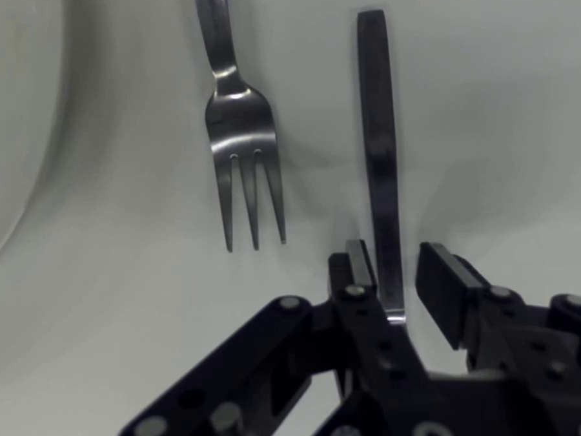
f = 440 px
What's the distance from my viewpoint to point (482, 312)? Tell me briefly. In camera coordinates, point (482, 312) has a depth of 0.114 m.
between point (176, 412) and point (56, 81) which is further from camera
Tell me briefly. Depth comparison of point (176, 412) and point (56, 81): the farther is point (56, 81).
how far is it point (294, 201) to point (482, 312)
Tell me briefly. As the crow flies, point (294, 201) to point (482, 312) is 0.080 m.
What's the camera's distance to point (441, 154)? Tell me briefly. From the viewpoint of this photo, point (441, 154) is 0.164 m away.
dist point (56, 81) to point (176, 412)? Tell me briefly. The 3D distance between point (56, 81) and point (176, 412) comes to 0.115 m.
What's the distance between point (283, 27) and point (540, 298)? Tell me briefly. The direct distance between point (283, 27) and point (540, 298) works out to 0.143 m.
